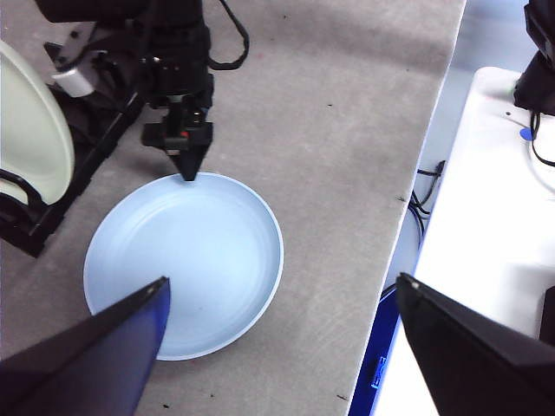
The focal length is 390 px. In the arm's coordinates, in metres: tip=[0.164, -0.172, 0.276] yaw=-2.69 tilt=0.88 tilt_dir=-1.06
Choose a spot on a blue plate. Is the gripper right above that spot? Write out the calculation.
Blue plate: pixel (182, 261)
Where the gripper would land: (306, 381)
Gap right in the picture ~ -0.127 m
Gap up in the picture ~ 0.116 m
Picture right, in the arm's axes = (cos(yaw), sin(yaw)) = (cos(-2.69), sin(-2.69)) = (-0.900, -0.436)
Picture up, in the arm's axes = (-sin(yaw), cos(yaw)) = (0.436, -0.900)
Move = gap right * picture right + gap up * picture up = -0.127 * (-0.900, -0.436) + 0.116 * (0.436, -0.900) = (0.165, -0.049) m
New position = tip + move = (0.164, -0.172) + (0.165, -0.049) = (0.329, -0.221) m
Distance to move = sqrt(0.165**2 + (-0.049)**2) = 0.172 m
Lined up (within 0.02 m)? 0.172 >= 0.02, so no
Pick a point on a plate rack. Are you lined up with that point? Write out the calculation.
Plate rack: pixel (86, 164)
Where the gripper would land: (306, 381)
Gap right in the picture ~ -0.248 m
Gap up in the picture ~ 0.233 m
Picture right, in the arm's axes = (cos(yaw), sin(yaw)) = (cos(-2.69), sin(-2.69)) = (-0.900, -0.436)
Picture up, in the arm's axes = (-sin(yaw), cos(yaw)) = (0.436, -0.900)
Move = gap right * picture right + gap up * picture up = -0.248 * (-0.900, -0.436) + 0.233 * (0.436, -0.900) = (0.325, -0.102) m
New position = tip + move = (0.164, -0.172) + (0.325, -0.102) = (0.489, -0.274) m
Distance to move = sqrt(0.325**2 + (-0.102)**2) = 0.341 m
Lined up (within 0.02 m)? 0.341 >= 0.02, so no
